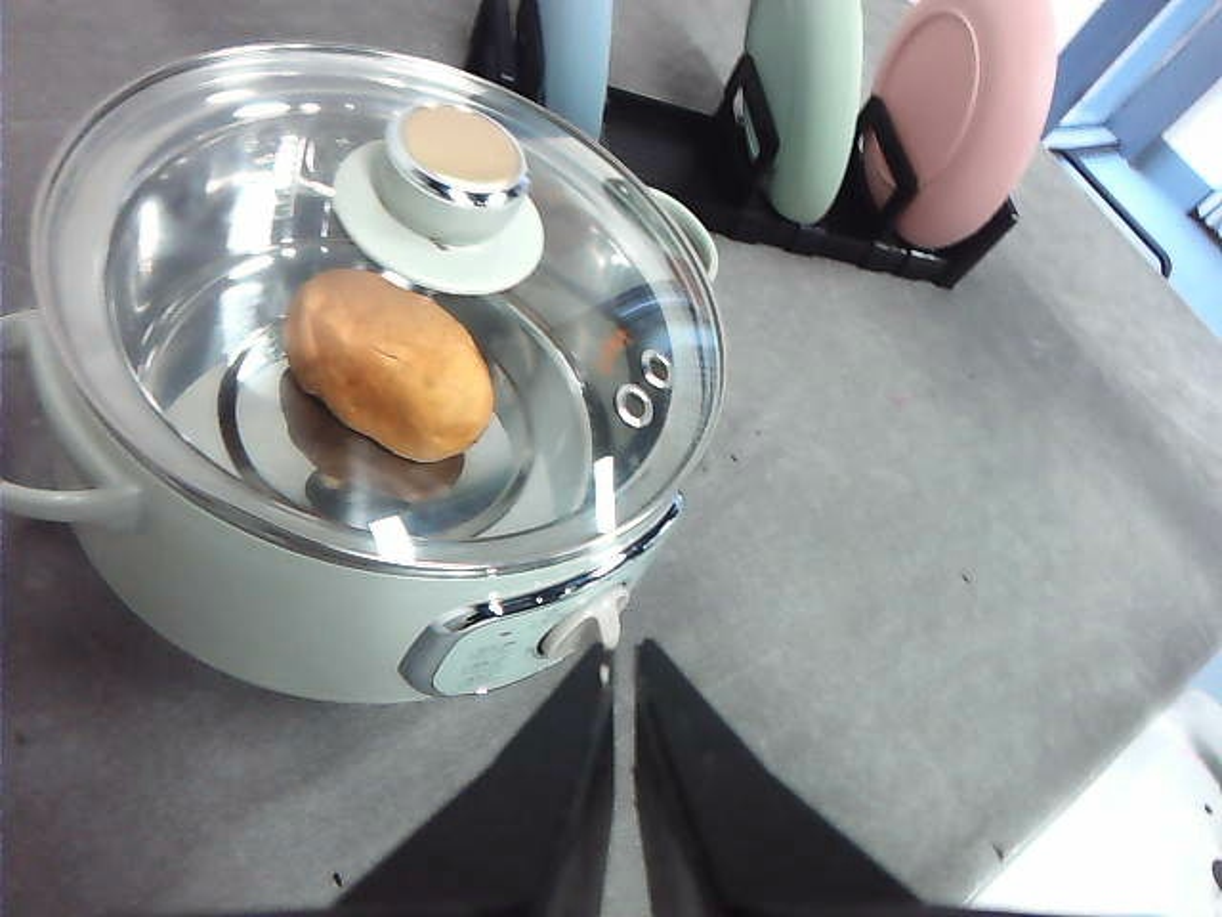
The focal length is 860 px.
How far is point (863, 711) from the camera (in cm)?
46.2
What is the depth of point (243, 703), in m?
0.35
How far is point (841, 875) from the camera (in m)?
0.07
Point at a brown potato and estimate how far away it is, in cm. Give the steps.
Position in the image: (396, 367)
Opposite edges: (290, 306), (489, 419)
Size in the image = √((489 - 290)² + (419 - 306)²) = 229 px
True size ≈ 9.0 cm
Depth = focal length · true size / size in the image = 860 · 9.0 / 229 = 33.8 cm
